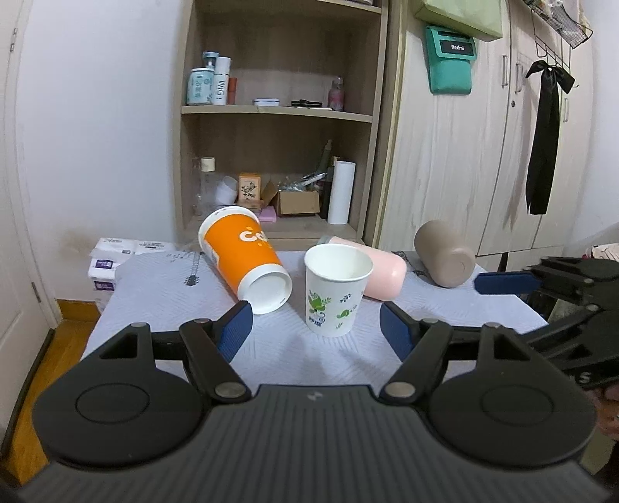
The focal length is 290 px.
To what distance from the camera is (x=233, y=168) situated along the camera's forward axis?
902 mm

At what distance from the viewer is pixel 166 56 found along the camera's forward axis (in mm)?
755

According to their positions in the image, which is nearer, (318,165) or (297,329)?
(297,329)

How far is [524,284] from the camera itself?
17.8 cm

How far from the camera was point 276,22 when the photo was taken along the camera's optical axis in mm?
700

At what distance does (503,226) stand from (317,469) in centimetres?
102.8

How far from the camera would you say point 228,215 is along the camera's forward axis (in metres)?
0.362

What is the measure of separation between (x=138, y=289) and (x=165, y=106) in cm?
79.2

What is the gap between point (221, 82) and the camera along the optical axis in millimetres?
597

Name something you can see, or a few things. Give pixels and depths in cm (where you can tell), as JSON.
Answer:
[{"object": "tan tumbler", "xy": [445, 254], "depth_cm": 37.8}, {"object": "grey-clothed counter", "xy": [163, 283], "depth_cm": 33.7}, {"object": "orange cup", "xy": [245, 263], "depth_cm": 30.1}, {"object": "white paper cup", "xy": [336, 295], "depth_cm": 26.0}, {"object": "pink tumbler", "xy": [377, 272]}]

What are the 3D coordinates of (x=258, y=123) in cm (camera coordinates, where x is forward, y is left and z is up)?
(86.2, 17.6, 36.8)

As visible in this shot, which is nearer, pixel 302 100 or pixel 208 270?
pixel 208 270

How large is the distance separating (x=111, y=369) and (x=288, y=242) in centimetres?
66.8

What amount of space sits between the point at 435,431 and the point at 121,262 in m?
0.931

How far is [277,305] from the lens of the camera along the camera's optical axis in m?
0.320

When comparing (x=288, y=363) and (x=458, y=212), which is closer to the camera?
(x=288, y=363)

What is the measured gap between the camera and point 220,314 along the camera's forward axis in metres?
0.300

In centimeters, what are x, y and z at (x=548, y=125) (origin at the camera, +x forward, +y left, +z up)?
(58.1, -68.2, 32.9)
